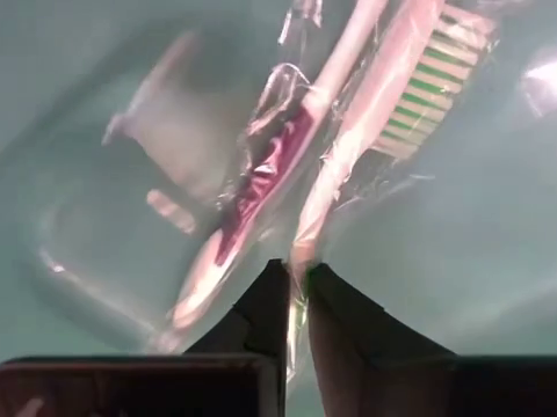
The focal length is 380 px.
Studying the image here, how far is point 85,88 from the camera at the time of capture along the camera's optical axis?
0.323 ft

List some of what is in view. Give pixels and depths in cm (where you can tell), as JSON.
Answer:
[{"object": "glossy teal plastic bin", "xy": [28, 104], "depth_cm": 10.2}, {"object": "green-bristled toothbrush", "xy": [416, 80]}, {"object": "magenta-accented pale toothbrush", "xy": [259, 184], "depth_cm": 11.2}]

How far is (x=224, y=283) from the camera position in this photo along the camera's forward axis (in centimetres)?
13.4

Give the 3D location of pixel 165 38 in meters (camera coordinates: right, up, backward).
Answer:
(-0.028, 0.041, -0.090)

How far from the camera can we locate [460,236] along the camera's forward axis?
0.403 feet

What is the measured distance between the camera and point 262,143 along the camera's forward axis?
0.345 ft

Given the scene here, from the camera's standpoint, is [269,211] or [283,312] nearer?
[283,312]

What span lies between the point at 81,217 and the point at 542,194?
0.146 m

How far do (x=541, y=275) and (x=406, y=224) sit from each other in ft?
0.169

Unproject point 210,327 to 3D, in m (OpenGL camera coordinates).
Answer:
(-0.027, -0.048, -0.149)

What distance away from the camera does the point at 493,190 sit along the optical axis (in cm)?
11.2

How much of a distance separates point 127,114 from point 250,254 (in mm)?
58

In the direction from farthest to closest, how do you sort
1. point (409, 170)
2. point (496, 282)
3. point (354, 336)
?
point (496, 282), point (409, 170), point (354, 336)

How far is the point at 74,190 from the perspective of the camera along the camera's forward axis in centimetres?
12.0

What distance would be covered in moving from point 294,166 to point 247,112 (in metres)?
0.020

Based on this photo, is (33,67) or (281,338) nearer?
(281,338)

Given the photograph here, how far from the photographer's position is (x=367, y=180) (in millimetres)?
110

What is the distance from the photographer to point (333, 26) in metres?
0.087
